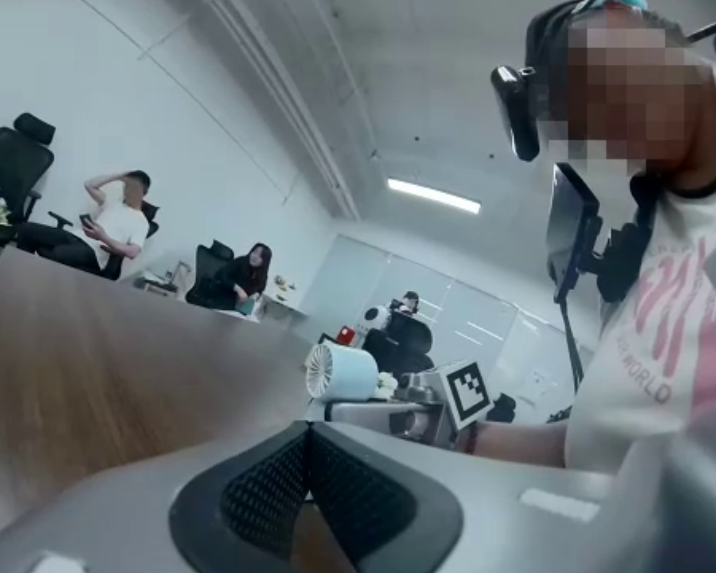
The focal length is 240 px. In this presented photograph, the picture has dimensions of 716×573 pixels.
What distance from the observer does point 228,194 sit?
2.406 metres

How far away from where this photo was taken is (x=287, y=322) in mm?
4043

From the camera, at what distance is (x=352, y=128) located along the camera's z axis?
10.924 feet

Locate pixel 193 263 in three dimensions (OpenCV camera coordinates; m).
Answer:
(-1.790, -0.289, 2.244)

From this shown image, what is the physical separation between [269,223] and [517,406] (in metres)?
4.331

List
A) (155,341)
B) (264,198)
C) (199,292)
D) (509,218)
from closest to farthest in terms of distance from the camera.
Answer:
1. (155,341)
2. (199,292)
3. (264,198)
4. (509,218)

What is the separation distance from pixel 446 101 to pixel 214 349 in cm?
341.7

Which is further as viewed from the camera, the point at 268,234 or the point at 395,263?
the point at 395,263

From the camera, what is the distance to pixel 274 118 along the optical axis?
8.510ft

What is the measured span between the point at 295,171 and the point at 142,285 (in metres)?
2.536

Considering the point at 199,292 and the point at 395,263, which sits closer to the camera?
the point at 199,292

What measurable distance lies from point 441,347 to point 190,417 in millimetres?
3642

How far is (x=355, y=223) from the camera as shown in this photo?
4.493m

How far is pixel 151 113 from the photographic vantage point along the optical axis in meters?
1.362

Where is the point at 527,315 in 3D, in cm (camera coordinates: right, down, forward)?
(255.4, 39.2, 335.5)

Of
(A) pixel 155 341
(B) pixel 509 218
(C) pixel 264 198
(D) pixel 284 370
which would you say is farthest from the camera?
(B) pixel 509 218

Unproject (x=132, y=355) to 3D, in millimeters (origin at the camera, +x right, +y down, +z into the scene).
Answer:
(-324, 98, 244)

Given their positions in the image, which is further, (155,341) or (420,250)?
(420,250)

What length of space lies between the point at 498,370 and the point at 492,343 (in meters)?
0.396

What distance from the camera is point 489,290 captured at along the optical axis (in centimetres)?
359.8

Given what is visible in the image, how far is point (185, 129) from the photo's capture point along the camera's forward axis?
1703 millimetres

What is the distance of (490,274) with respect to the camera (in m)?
3.667

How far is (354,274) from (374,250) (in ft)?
1.814
